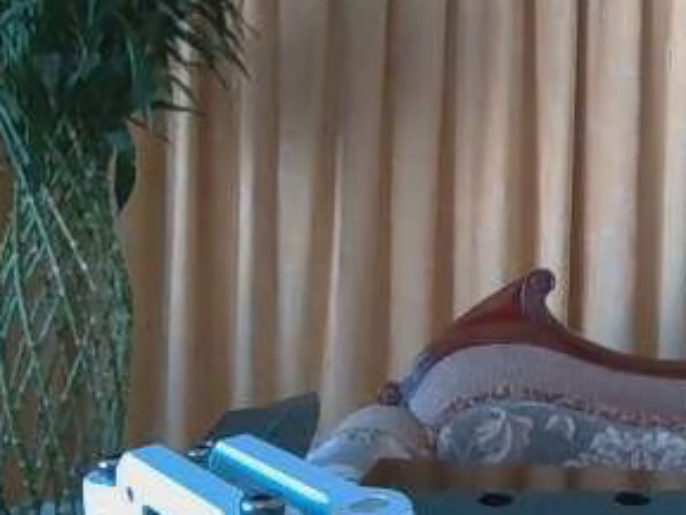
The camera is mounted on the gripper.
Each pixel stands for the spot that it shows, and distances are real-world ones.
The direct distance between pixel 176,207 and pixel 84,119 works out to seventy-one centimetres.
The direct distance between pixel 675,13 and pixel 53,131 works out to one hundred fifty-six centimetres.
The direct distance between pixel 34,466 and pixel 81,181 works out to sixty-one centimetres.
